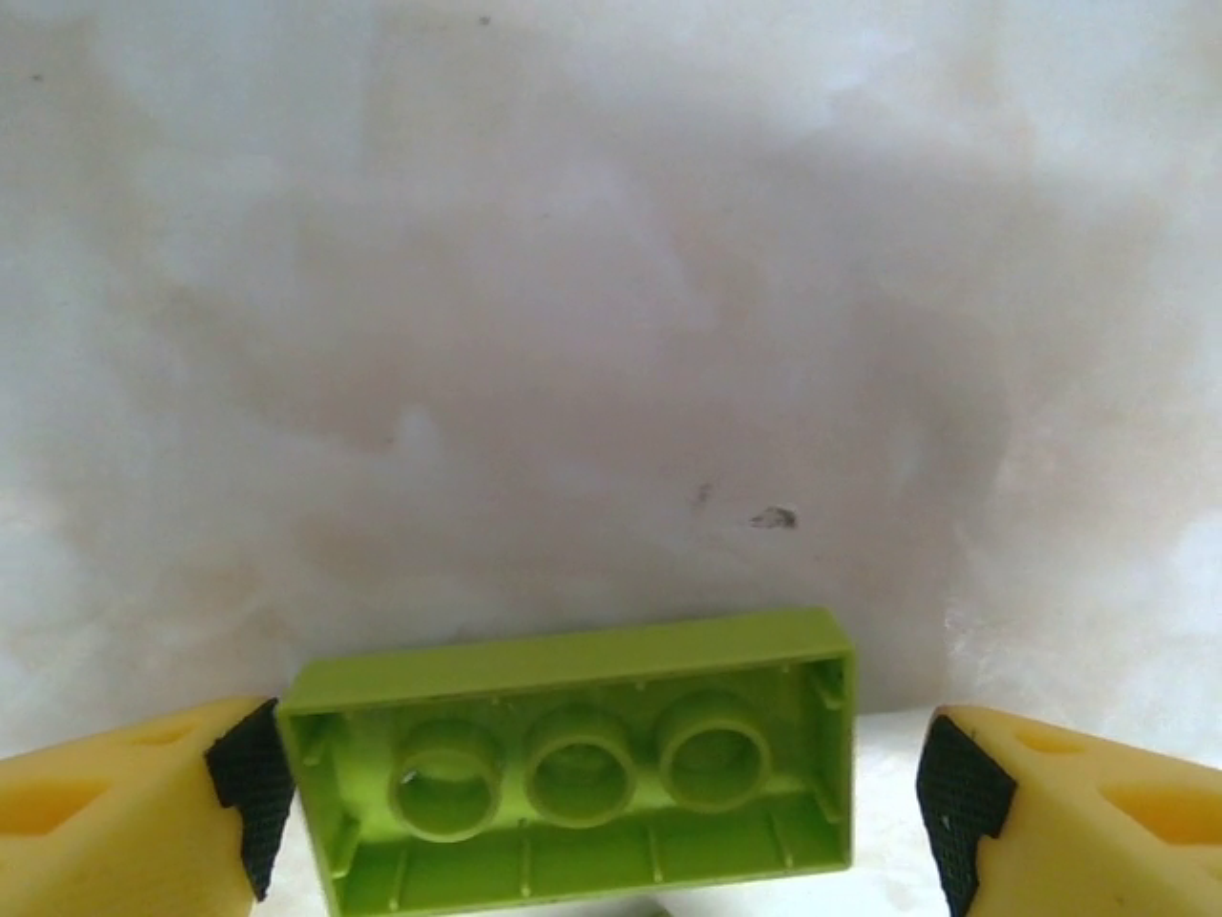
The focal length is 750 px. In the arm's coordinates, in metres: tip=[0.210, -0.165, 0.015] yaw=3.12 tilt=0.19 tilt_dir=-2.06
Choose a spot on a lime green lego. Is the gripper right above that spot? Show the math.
Lime green lego: at (575, 765)
Going straight down, the gripper lands at: (604, 739)
Gap right in the picture: about -0.004 m
Gap up in the picture: about -0.003 m
Picture right, in the arm's axes = (cos(yaw), sin(yaw)) = (cos(3.12), sin(3.12)) = (-1.000, 0.022)
Picture up, in the arm's axes = (-sin(yaw), cos(yaw)) = (-0.022, -1.000)
Move = gap right * picture right + gap up * picture up = -0.004 * (-1.000, 0.022) + (-0.003) * (-0.022, -1.000) = (0.004, 0.003) m
New position = tip + move = (0.210, -0.165) + (0.004, 0.003) = (0.214, -0.162) m
Distance to move = sqrt(0.004^2 + 0.003^2) = 0.005 m
Lined up (within 0.02 m)? 0.005 < 0.02, so yes
